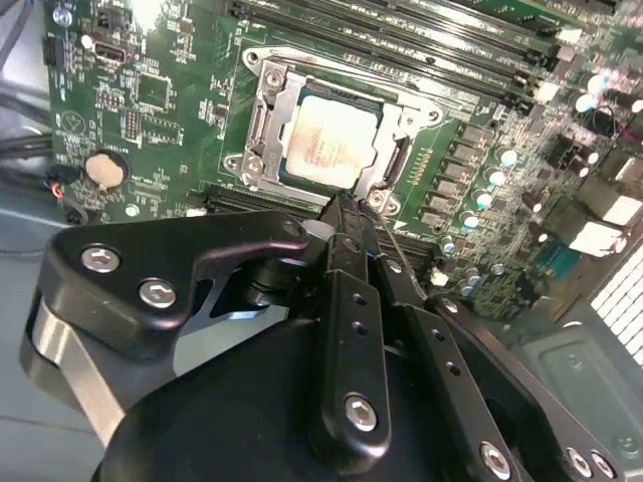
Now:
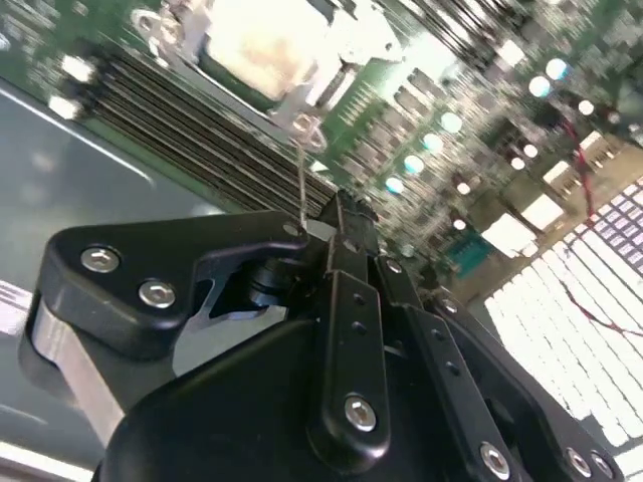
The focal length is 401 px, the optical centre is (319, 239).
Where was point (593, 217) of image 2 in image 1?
out of view
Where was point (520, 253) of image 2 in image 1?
[612, 250]
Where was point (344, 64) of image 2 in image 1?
[398, 142]
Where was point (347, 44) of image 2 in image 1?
[397, 125]
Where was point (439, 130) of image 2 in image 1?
[498, 164]
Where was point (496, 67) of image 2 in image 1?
[537, 105]
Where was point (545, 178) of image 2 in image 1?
[615, 178]
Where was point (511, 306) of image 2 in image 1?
[620, 305]
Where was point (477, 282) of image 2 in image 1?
[576, 284]
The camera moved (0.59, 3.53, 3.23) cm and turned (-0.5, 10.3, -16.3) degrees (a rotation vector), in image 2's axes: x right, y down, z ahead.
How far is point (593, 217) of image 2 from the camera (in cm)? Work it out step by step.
Same point in image 1: out of view, so can't triangulate
Depth by eye ≈ 18.2 cm
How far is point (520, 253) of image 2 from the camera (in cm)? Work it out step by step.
Same point in image 1: (612, 250)
Lens distortion: small
With the camera's turn undone = (612, 250) rotated by (0.5, -10.3, 16.3) degrees = (502, 310)
Parallax in y = 310 - 253 = 57 px
Pixels from centre = 310 - 239 = 71 px
Depth = (focal length · move down - pixels from centre · move ahead) / parallax = (401 · 3.53 - 71 · 3.23) / 57 = (1415.53 - 229.33) / 57 = 1186.2 / 57 = 20.8 cm
